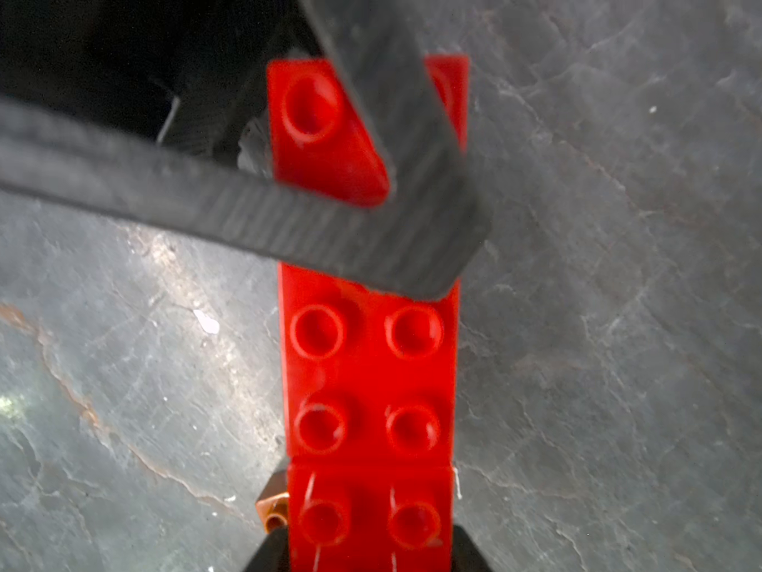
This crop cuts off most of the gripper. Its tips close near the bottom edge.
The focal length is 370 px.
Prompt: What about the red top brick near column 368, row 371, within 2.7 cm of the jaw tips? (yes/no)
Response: No.

